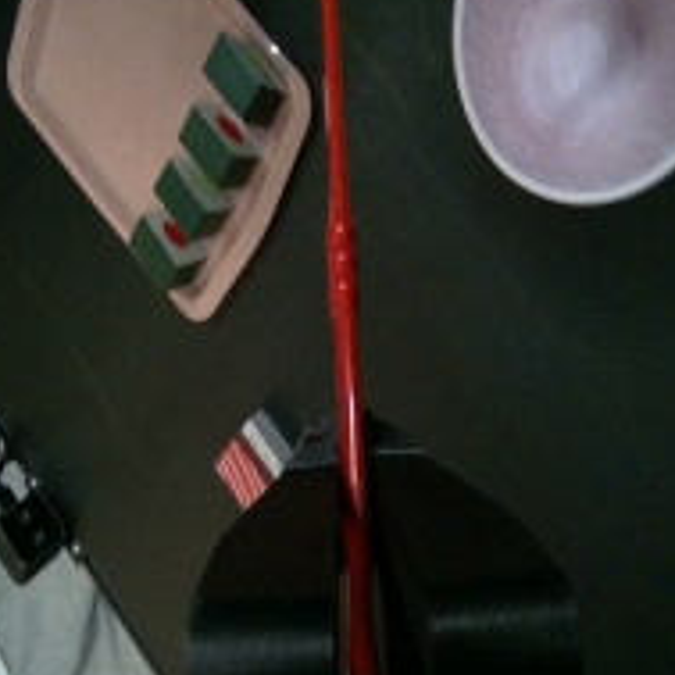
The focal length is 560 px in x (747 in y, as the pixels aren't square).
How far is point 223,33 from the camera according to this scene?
0.331 m

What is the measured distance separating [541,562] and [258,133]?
0.321 meters

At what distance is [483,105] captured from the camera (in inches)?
9.28

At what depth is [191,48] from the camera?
14.86 inches

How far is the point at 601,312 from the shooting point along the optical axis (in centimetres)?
31.6

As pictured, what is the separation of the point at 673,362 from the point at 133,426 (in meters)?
0.377

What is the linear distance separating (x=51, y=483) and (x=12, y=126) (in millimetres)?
230

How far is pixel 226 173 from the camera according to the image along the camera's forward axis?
13.59 inches

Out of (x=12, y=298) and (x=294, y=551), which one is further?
(x=12, y=298)

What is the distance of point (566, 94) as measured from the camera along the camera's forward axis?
0.292 metres

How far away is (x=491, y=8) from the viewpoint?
0.249m

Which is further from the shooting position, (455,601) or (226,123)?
(226,123)

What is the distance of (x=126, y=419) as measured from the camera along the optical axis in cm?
44.9

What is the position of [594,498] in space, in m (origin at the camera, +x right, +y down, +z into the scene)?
(0.152, 0.071, 0.331)

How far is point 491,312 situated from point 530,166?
109mm

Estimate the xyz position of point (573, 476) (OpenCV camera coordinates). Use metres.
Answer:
(0.140, 0.062, 0.333)

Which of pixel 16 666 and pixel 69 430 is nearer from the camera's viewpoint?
pixel 69 430

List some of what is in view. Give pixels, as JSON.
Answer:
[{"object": "knife", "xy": [341, 248]}]
